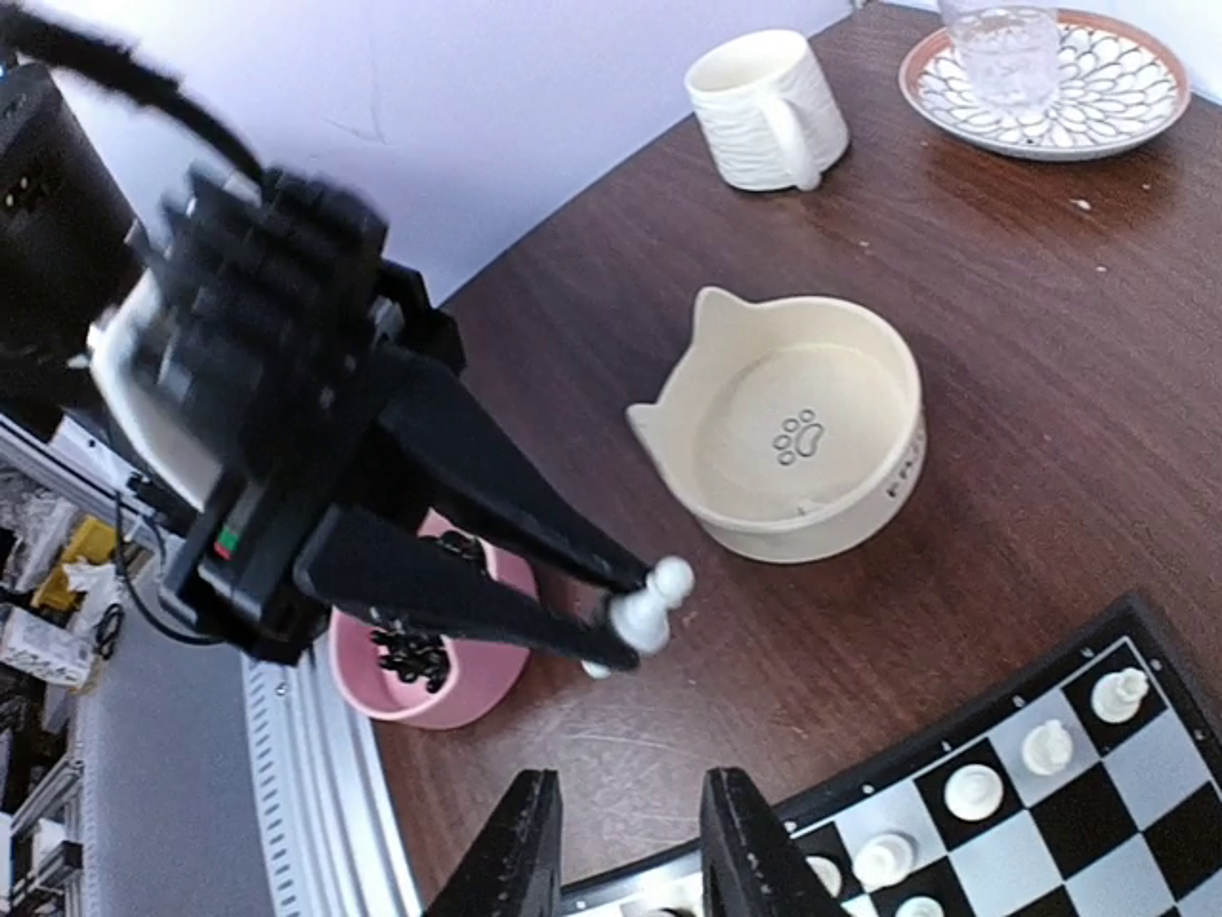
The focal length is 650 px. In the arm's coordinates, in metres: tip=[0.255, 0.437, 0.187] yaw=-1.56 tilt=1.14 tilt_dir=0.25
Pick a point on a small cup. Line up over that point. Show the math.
Small cup: pixel (770, 119)
Going straight down, the gripper lands at: (829, 834)
Error right in the image ≈ 0.059 m, ignoring height (the point only appears left of the landing spot because of the viewpoint)
Error up in the image ≈ 0.368 m
Image right, in the arm's axes = (cos(yaw), sin(yaw)) = (cos(-1.56), sin(-1.56)) = (0.011, -1.000)
Image up, in the arm's axes = (-sin(yaw), cos(yaw)) = (1.000, 0.011)
Move = error right × image right + error up × image up = 0.059 × (0.011, -1.000) + 0.368 × (1.000, 0.011) = (0.369, -0.055) m
New position = tip + move = (0.255, 0.437) + (0.369, -0.055) = (0.624, 0.382) m
Length of the move = √(0.369² + (-0.055)²) = 0.373 m
Lined up before the move (within 0.02 m)? 0.373 ≥ 0.02, so no
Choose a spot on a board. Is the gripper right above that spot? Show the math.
Board: pixel (1114, 835)
Going straight down, the gripper lands at: (829, 834)
Error right in the image ≈ 0.102 m
Error up in the image ≈ -0.025 m
Image right, in the arm's axes = (cos(yaw), sin(yaw)) = (cos(-1.56), sin(-1.56)) = (0.011, -1.000)
Image up, in the arm's axes = (-sin(yaw), cos(yaw)) = (1.000, 0.011)
Move = error right × image right + error up × image up = 0.102 × (0.011, -1.000) + (-0.025) × (1.000, 0.011) = (-0.024, -0.102) m
New position = tip + move = (0.255, 0.437) + (-0.024, -0.102) = (0.231, 0.335) m
Length of the move = √((-0.024)² + (-0.102)²) = 0.105 m
Lined up (within 0.02 m)? 0.105 ≥ 0.02, so no
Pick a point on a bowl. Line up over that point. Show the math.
Bowl: pixel (783, 430)
Going straight down, the gripper lands at: (829, 834)
Error right in the image ≈ 0.007 m, ignoring height (the point only appears left of the landing spot because of the viewpoint)
Error up in the image ≈ 0.186 m
Image right, in the arm's axes = (cos(yaw), sin(yaw)) = (cos(-1.56), sin(-1.56)) = (0.011, -1.000)
Image up, in the arm's axes = (-sin(yaw), cos(yaw)) = (1.000, 0.011)
Move = error right × image right + error up × image up = 0.007 × (0.011, -1.000) + 0.186 × (1.000, 0.011) = (0.186, -0.005) m
New position = tip + move = (0.255, 0.437) + (0.186, -0.005) = (0.441, 0.432) m
Length of the move = √(0.186² + (-0.005)²) = 0.186 m
Lined up before the move (within 0.02 m)? 0.186 ≥ 0.02, so no
